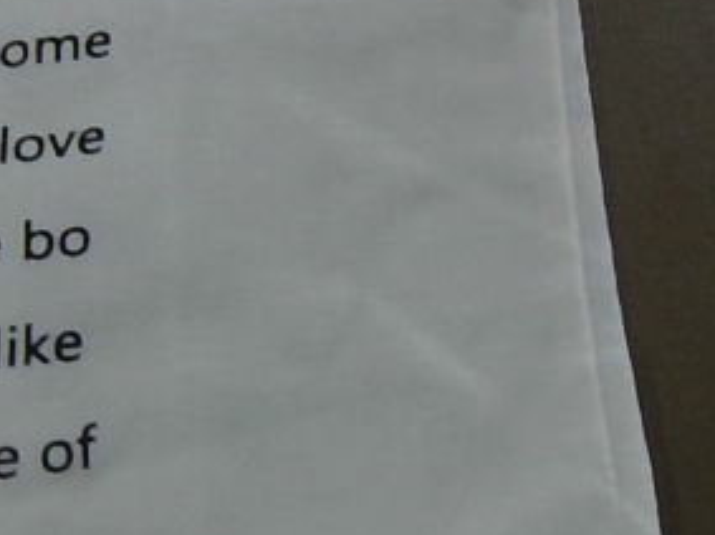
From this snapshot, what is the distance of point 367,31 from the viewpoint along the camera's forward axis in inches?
9.95

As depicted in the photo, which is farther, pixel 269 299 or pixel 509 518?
pixel 269 299

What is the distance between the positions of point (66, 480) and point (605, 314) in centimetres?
10.8

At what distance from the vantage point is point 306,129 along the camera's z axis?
0.813ft

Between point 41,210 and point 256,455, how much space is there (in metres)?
0.071

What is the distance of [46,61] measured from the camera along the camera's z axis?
0.865 feet

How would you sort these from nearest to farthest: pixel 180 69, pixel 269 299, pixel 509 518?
pixel 509 518 → pixel 269 299 → pixel 180 69

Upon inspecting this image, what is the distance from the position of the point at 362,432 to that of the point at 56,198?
0.272 feet

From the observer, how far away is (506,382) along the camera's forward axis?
0.726 feet

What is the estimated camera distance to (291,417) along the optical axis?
0.228 meters

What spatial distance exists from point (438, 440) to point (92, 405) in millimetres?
69

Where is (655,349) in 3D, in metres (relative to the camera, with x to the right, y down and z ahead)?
(0.057, 0.016, 0.219)

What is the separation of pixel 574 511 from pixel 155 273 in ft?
0.318

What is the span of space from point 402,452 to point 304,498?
0.067 feet

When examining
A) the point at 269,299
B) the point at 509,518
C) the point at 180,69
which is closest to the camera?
the point at 509,518

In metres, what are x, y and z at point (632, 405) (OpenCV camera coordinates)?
(0.052, 0.026, 0.215)

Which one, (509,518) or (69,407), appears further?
(69,407)

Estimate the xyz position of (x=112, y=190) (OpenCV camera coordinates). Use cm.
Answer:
(-5.0, -1.6, 25.2)

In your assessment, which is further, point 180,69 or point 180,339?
point 180,69

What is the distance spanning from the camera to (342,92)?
24.9 cm

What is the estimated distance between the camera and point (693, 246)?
224 millimetres

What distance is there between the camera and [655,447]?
0.213m

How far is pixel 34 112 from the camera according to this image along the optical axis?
10.27 inches
